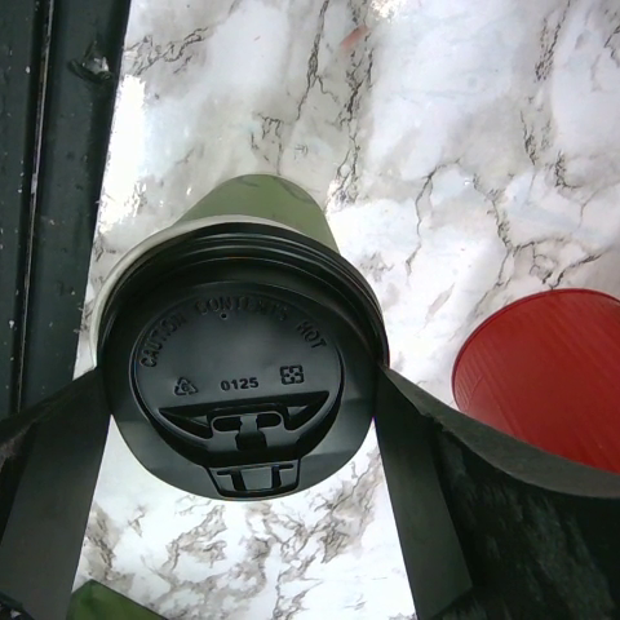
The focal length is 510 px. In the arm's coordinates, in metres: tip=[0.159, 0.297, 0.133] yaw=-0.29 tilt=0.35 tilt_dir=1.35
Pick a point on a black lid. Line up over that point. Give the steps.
Black lid: pixel (242, 341)
Going straight down, the gripper lands at: (241, 379)
Gap right in the image ≈ 0.001 m
Gap up in the image ≈ 0.018 m
Image right, in the arm's axes = (cos(yaw), sin(yaw)) = (cos(-0.29), sin(-0.29)) = (0.958, -0.286)
Image up, in the arm's axes = (-sin(yaw), cos(yaw)) = (0.286, 0.958)
Move = gap right * image right + gap up * image up = 0.001 * (0.958, -0.286) + 0.018 * (0.286, 0.958) = (0.006, 0.017) m
New position = tip + move = (0.159, 0.297) + (0.006, 0.017) = (0.165, 0.314) m
Length of the move = sqrt(0.006^2 + 0.017^2) = 0.018 m
Lined up before moving (within 0.02 m)? 0.018 < 0.02, so yes
